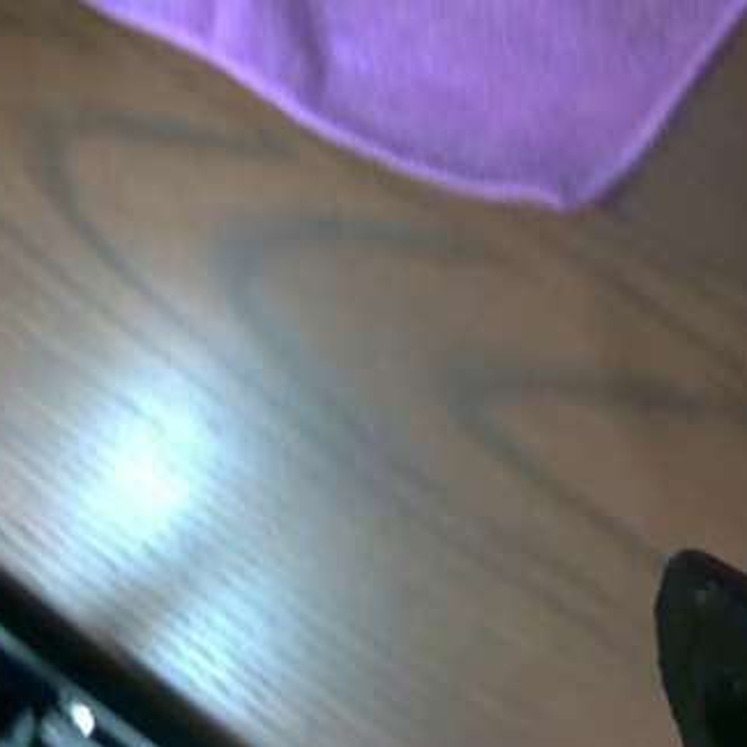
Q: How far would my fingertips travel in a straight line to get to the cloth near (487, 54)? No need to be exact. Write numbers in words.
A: twenty-one centimetres
